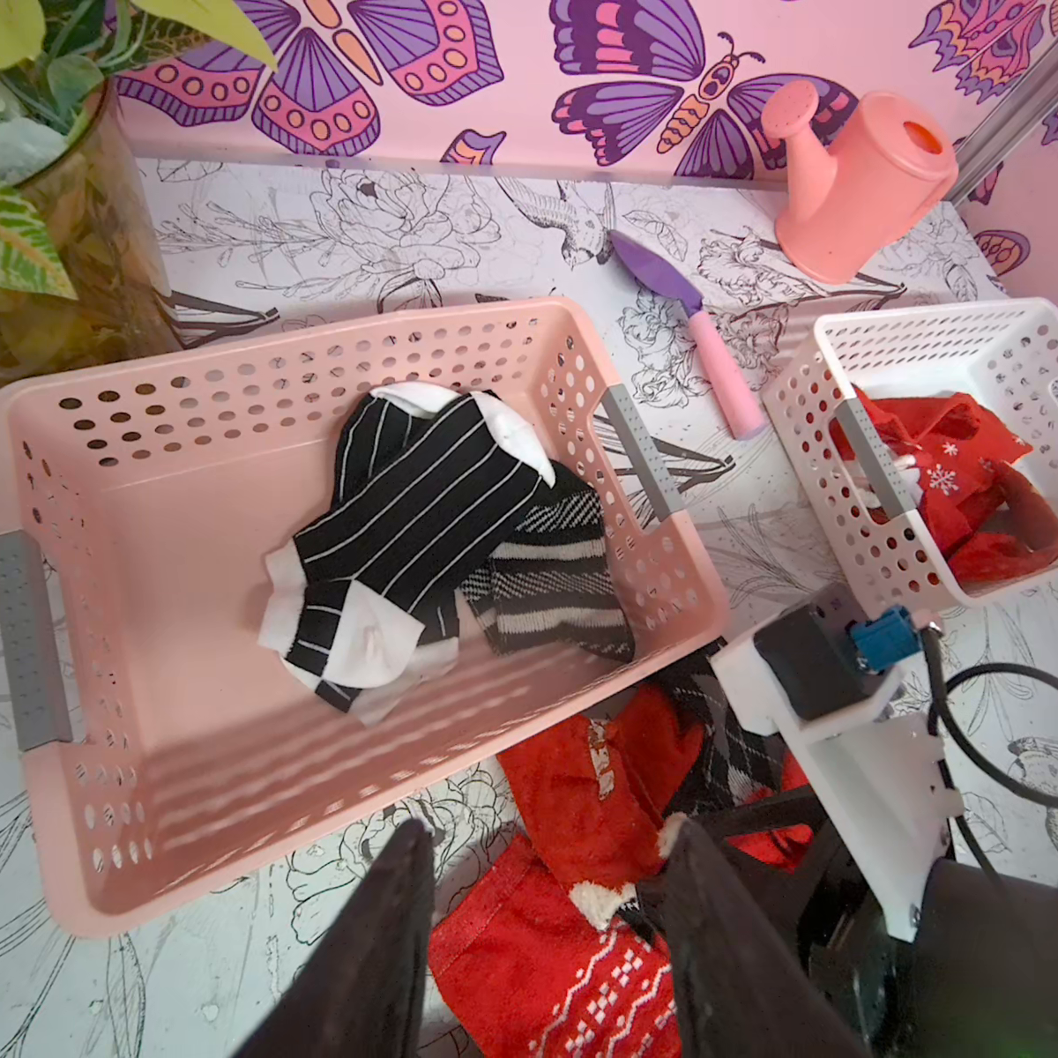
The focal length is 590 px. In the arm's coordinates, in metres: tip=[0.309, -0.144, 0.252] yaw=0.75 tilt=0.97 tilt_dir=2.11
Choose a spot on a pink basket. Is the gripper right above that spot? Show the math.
Pink basket: pixel (249, 361)
Spot straight below the gripper: (417, 847)
Gap right in the image: about -0.110 m
Gap up in the image: about 0.203 m
Image right, in the arm's axes = (cos(yaw), sin(yaw)) = (cos(0.75), sin(0.75)) = (0.732, 0.682)
Image up, in the arm's axes = (-sin(yaw), cos(yaw)) = (-0.682, 0.732)
Move = gap right * image right + gap up * image up = -0.110 * (0.732, 0.682) + 0.203 * (-0.682, 0.732) = (-0.219, 0.074) m
New position = tip + move = (0.309, -0.144) + (-0.219, 0.074) = (0.090, -0.070) m
Distance to move = sqrt((-0.219)^2 + 0.074^2) = 0.231 m
Lined up (within 0.02 m)? 0.231 >= 0.02, so no
